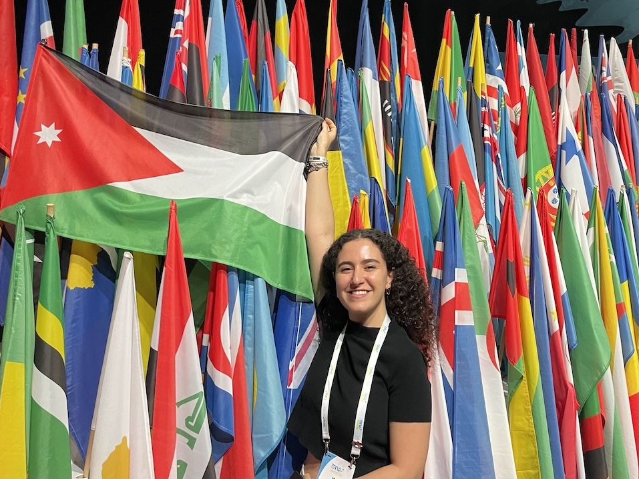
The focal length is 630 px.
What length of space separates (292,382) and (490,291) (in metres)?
0.87

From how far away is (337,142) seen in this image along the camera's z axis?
2357 mm

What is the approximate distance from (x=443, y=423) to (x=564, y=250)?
95cm

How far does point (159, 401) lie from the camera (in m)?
1.85

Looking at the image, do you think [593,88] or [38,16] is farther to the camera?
[593,88]

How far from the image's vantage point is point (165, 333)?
1.89 m

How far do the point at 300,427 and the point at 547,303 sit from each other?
1.11 metres

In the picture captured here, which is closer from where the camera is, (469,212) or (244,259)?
(244,259)

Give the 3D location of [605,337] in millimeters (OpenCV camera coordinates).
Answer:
(1101, 377, 2411)

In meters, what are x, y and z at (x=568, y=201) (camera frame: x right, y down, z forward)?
(1.18, -0.18, 2.96)

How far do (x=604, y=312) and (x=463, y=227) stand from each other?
2.69 ft

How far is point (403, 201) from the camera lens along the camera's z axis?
2519mm

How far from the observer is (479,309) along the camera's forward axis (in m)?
2.25

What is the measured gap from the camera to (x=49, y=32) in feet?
7.45

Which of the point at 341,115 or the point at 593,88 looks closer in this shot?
the point at 341,115

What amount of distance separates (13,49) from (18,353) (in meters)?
1.10

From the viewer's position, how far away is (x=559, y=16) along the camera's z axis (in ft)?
12.2

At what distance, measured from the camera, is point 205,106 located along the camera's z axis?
2192mm

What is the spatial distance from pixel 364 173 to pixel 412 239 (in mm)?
336

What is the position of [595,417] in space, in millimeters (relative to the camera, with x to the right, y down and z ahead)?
(1054, 681, 2386)

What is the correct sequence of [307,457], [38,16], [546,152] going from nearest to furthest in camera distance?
[307,457], [38,16], [546,152]

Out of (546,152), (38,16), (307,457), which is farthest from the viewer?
(546,152)

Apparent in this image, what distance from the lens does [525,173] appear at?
3.04 meters
